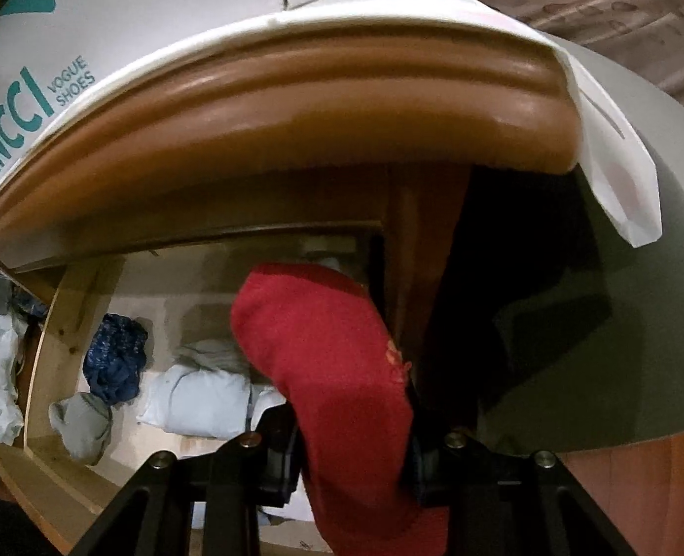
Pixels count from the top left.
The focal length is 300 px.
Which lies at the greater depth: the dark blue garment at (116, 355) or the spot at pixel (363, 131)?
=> The dark blue garment at (116, 355).
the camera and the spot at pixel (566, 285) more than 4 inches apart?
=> Yes
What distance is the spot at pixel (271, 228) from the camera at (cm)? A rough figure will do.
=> That's 13 centimetres.
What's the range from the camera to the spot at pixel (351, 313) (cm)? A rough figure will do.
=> 10 centimetres from the camera.
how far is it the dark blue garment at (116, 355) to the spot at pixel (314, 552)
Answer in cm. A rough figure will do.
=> My estimate is 26 centimetres.
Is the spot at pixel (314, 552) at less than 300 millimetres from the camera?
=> Yes
